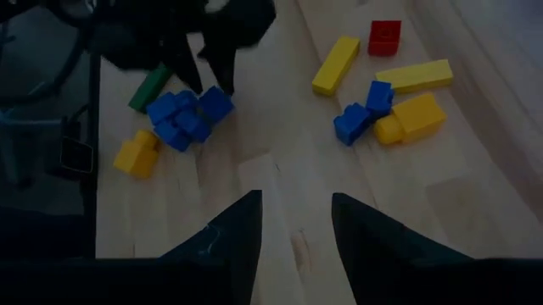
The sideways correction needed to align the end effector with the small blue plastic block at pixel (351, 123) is 6.5cm right.
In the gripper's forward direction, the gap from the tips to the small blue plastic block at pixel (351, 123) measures 16.9cm.
